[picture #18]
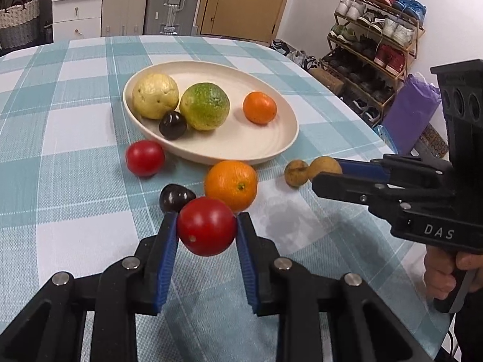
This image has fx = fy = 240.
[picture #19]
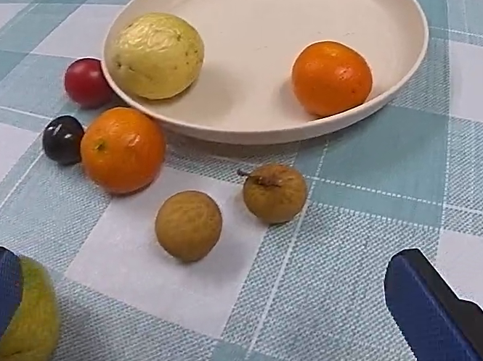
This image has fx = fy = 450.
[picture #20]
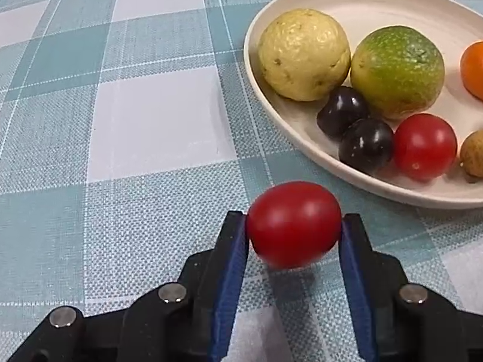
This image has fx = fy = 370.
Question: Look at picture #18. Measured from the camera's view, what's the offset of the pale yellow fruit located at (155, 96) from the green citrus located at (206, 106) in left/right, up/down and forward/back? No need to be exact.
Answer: left: 46 mm, up: 10 mm, back: 3 mm

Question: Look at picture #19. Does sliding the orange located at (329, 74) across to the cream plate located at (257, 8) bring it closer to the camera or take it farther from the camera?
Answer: farther

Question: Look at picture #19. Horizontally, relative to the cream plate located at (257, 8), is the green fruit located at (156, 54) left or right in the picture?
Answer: left

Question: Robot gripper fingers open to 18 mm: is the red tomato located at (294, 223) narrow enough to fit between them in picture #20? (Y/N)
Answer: N

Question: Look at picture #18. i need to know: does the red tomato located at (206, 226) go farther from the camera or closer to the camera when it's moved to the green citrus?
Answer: farther

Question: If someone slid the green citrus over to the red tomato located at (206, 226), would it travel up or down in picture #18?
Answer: down

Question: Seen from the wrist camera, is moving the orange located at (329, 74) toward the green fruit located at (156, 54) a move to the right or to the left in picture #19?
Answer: left

